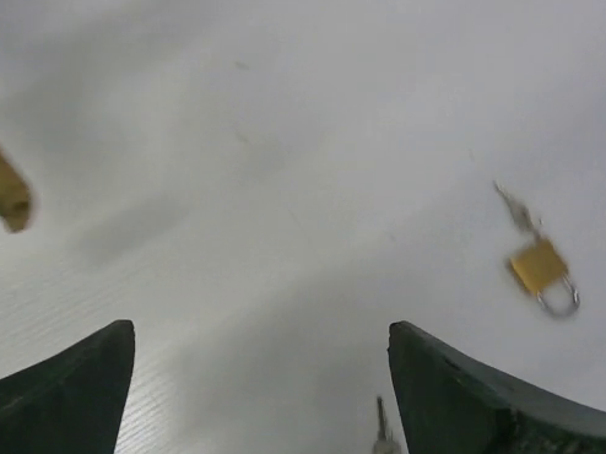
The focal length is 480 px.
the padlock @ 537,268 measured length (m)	0.057
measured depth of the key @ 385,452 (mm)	317
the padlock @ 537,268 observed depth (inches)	13.5
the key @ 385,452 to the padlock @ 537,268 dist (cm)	17.1
